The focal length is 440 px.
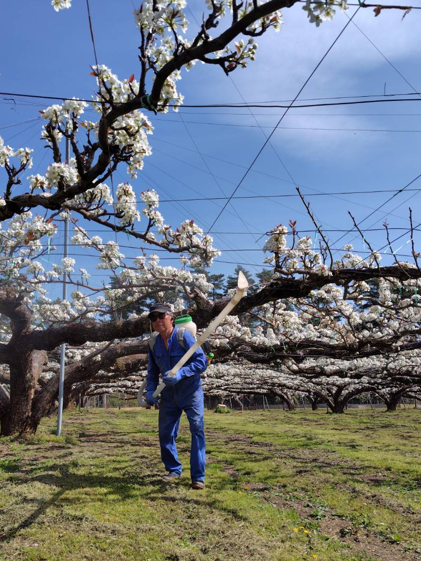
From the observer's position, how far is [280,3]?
13.5 ft

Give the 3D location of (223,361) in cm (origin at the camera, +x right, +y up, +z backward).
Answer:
(46, -289, -1517)

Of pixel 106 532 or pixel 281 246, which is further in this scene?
pixel 281 246

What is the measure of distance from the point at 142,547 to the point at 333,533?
1.99 metres

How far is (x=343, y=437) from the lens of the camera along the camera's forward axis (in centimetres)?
1390

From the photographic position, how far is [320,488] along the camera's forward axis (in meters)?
6.16

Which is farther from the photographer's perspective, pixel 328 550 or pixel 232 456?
pixel 232 456

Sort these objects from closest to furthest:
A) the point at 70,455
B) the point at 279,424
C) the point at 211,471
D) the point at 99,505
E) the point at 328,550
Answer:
the point at 328,550, the point at 99,505, the point at 211,471, the point at 70,455, the point at 279,424

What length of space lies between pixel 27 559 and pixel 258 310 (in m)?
14.5

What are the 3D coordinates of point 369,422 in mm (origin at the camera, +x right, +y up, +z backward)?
(7577, -6831, -20272)

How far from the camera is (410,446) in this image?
477 inches

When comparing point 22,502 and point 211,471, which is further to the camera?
point 211,471

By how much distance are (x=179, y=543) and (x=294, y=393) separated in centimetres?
3546

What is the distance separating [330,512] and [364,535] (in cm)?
75

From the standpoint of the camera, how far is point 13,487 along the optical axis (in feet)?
18.9

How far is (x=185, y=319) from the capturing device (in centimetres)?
631

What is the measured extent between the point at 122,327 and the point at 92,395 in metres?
20.1

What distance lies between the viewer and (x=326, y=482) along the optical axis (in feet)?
21.5

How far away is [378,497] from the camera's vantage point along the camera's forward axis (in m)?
5.66

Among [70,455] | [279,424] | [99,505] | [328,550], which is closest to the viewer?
[328,550]

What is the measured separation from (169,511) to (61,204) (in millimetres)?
4088

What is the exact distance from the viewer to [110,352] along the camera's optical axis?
11.8 m

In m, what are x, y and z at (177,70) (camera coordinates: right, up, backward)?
(-0.37, 2.36, -5.20)
